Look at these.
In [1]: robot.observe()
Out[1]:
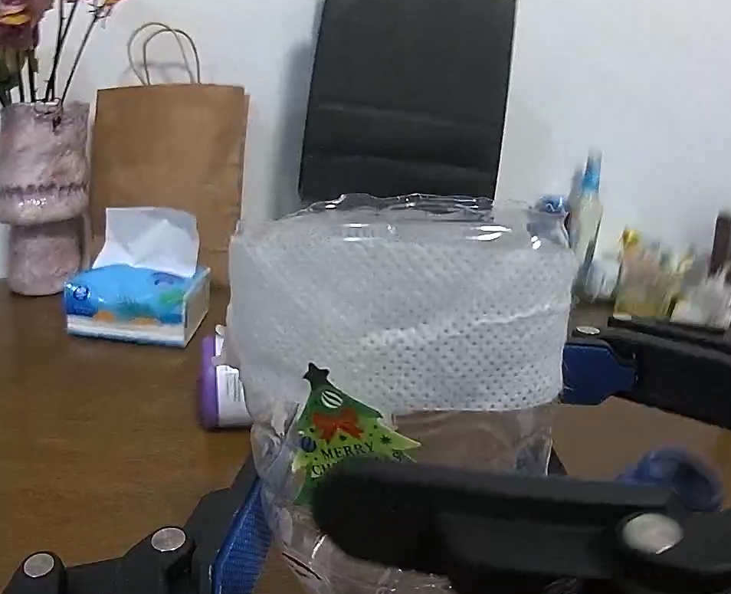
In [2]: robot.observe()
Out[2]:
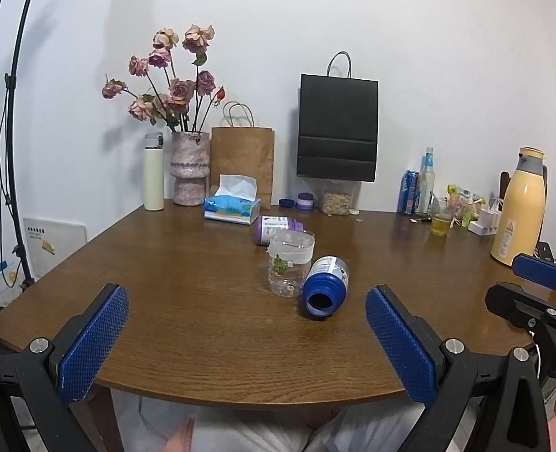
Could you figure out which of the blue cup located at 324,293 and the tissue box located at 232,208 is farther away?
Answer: tissue box
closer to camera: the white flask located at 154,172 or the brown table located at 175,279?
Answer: brown table
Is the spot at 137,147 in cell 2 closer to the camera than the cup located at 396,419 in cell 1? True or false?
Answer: false
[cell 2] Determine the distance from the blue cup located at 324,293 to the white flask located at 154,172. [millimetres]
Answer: 632
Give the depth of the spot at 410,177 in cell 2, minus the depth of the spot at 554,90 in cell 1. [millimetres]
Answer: 232
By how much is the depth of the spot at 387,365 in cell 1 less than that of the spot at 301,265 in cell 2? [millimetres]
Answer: 329
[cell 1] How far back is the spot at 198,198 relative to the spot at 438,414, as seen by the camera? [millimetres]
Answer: 490
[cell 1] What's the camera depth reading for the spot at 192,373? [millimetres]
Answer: 387
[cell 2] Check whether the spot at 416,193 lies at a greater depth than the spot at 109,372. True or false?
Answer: true
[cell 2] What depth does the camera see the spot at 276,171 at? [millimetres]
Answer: 970
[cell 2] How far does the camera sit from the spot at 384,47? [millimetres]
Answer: 835
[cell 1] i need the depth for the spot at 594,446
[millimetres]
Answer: 346
